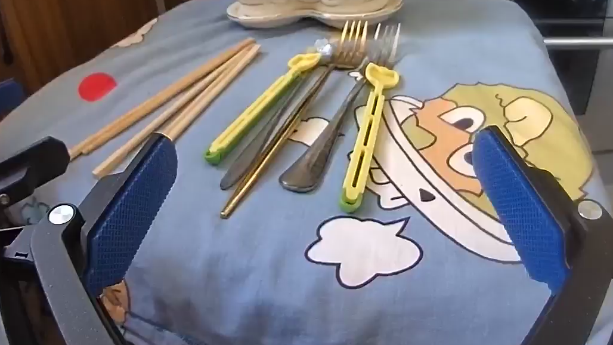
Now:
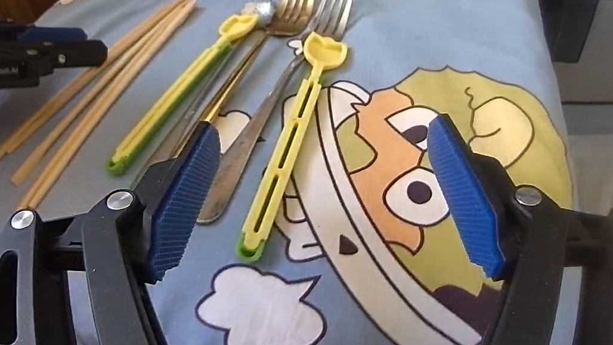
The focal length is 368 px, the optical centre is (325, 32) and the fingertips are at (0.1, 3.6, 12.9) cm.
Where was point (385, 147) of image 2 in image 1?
[441, 133]
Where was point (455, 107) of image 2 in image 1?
[490, 105]
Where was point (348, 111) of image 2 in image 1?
[408, 113]
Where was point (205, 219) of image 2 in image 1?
[304, 188]
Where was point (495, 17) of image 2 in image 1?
[512, 50]
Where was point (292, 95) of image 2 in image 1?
[361, 105]
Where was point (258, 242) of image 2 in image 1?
[357, 195]
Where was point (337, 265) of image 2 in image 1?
[421, 209]
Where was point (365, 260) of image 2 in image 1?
[443, 204]
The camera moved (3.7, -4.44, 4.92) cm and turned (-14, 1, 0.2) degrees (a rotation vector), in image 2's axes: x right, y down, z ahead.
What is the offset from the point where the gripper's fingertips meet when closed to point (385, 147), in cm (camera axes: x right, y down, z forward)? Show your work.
Same point in image 1: (441, 133)
Lens distortion: small
With the camera's turn undone = (441, 133) rotated by (14, -1, -0.2) degrees = (430, 40)
Shift in y = 40 − 147 = -107 px
Pixels from centre = 40 − 32 = 8 px
Depth = (focal length × move down − pixels from centre × move ahead) ÷ shift = (368 × (-4.44) − 8 × 4.92) ÷ (-107) = (-1633.92 − 39.36) ÷ (-107) = -1673.28 ÷ (-107) = 15.6 cm
Right of the camera ≈ 2.6 cm
Down from the camera ≈ 5.1 cm
From the fingertips = (right, down, depth) − fingertips = (2.6, 5.1, 15.6) − (0.1, 3.6, 12.9) = (2.5, 1.5, 2.7) cm
Would the fingertips close on that exact spot? no
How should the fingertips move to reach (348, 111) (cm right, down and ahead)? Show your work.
Same point in image 1: (408, 113)
Lens distortion: small
With the camera's turn undone = (408, 113) rotated by (14, -1, -0.2) degrees = (400, 21)
Shift in y = 21 − 111 = -90 px
Pixels from centre = 21 − 32 = -11 px
Depth = (focal length × move down − pixels from centre × move ahead) ÷ shift = (368 × (-4.44) − (-11) × 4.92) ÷ (-90) = (-1633.92 − (-54.12)) ÷ (-90) = -1579.8 ÷ (-90) = 17.6 cm
Right of the camera = (x − centre x) × depth ÷ focal length = (348 − 325) × 17.6 ÷ 368 = 1.1 cm
Down from the camera = (y − centre y) × depth ÷ focal length = (111 − 32) × 17.6 ÷ 368 = 3.8 cm
From the fingertips = (right, down, depth) − fingertips = (1.1, 3.8, 17.6) − (0.1, 3.6, 12.9) = (1.0, 0.2, 4.7) cm
Would the fingertips close on that exact spot? no
